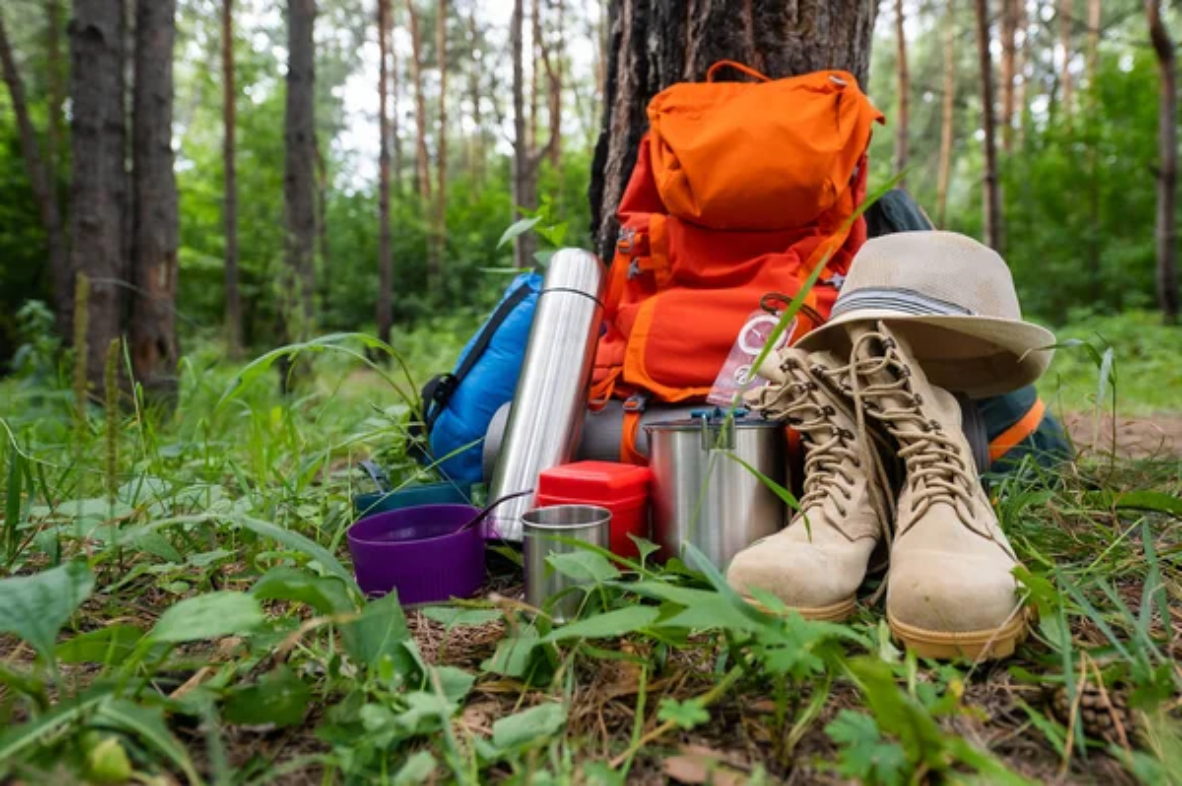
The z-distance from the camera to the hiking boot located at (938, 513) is 66.8 cm.
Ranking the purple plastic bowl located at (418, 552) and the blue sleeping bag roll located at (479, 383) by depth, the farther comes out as the blue sleeping bag roll.
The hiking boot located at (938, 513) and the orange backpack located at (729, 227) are 47.1 cm apart.
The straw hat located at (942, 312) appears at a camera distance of 77.7 cm.
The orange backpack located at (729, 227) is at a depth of 101.3 cm.
